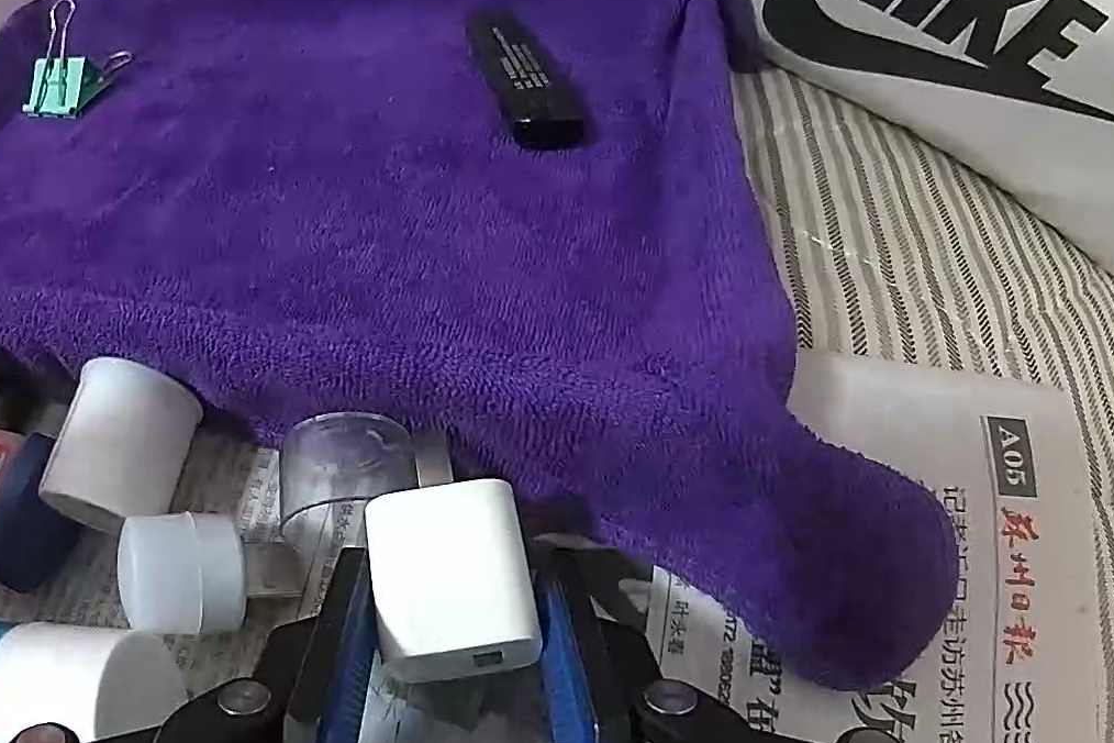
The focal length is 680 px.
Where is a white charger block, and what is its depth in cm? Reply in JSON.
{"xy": [452, 584], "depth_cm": 10.5}
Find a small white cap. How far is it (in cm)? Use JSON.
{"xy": [182, 569], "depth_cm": 11.1}
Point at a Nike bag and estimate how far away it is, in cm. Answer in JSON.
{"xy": [958, 3], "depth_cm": 14.0}
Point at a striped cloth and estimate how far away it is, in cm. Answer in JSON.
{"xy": [910, 256], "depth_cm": 16.7}
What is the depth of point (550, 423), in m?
0.108
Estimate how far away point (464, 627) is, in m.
0.101
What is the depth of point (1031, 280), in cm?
15.9
